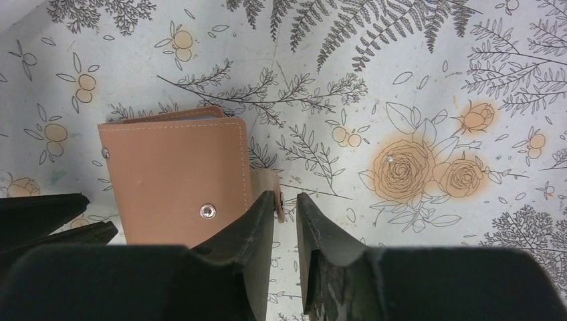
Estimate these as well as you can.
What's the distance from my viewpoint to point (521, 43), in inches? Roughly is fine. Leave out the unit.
7

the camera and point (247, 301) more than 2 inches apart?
yes

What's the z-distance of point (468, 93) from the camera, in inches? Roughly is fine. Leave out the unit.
7

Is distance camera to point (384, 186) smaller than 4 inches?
no

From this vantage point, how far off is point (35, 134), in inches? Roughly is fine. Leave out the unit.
7

